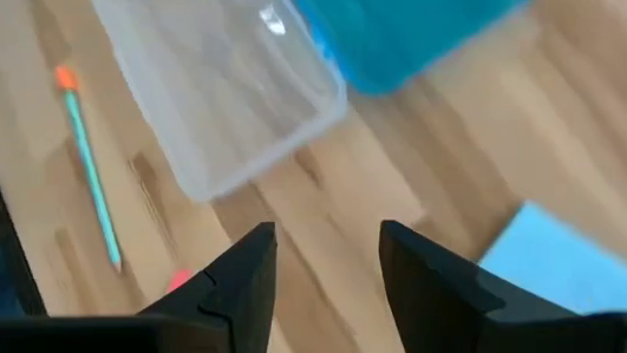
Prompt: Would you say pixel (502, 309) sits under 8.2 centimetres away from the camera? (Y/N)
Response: Y

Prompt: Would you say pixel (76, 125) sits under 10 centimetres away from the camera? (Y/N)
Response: N

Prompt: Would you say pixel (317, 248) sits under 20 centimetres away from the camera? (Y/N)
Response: N

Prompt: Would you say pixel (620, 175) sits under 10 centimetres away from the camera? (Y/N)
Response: N

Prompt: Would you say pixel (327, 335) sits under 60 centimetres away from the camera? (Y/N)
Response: Y

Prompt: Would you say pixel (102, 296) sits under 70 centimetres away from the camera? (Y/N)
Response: Y

